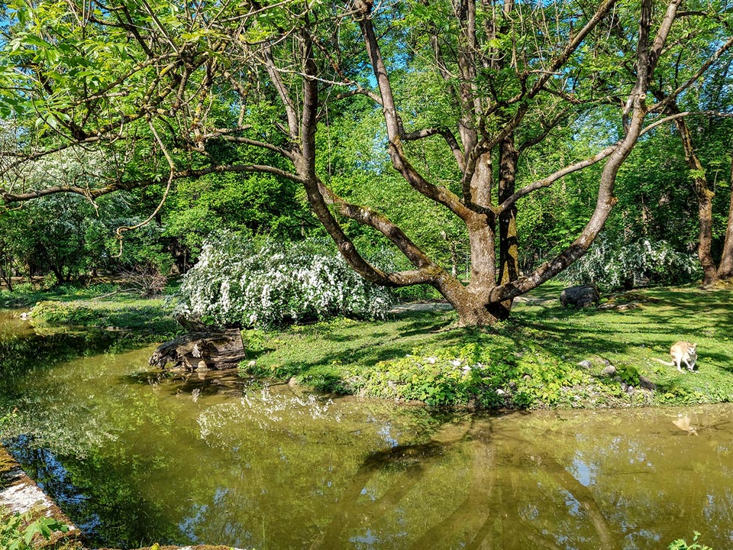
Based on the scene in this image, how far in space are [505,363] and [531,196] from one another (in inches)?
648

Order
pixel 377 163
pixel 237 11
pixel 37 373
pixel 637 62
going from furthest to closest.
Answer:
pixel 377 163, pixel 37 373, pixel 637 62, pixel 237 11

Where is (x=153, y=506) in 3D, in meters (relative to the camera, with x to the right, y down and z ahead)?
(-2.05, 2.24, 4.68)

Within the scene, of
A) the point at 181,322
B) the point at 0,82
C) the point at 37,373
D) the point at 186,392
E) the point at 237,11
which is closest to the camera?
the point at 0,82

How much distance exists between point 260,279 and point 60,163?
1356 centimetres

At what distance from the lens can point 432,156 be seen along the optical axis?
719 inches

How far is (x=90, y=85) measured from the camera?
14.6ft

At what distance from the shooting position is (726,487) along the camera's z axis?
15.6ft

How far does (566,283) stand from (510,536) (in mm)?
19654

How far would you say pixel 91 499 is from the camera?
15.9 ft

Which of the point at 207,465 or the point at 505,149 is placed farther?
the point at 505,149

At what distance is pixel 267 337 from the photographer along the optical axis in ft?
40.3

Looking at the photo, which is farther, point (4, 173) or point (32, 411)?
point (32, 411)

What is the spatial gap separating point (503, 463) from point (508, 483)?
0.46 metres

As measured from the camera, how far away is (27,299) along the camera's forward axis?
23471 millimetres

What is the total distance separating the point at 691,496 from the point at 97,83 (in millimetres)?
6379

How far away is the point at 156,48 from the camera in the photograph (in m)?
4.97

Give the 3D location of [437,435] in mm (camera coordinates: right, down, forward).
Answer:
(930, 2100, 6326)

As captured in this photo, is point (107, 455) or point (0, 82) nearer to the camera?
point (0, 82)

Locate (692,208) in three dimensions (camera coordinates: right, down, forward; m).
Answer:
(13.87, -2.84, 20.33)

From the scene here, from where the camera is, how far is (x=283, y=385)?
29.6 feet

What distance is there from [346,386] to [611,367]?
446 centimetres

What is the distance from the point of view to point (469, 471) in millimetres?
5222
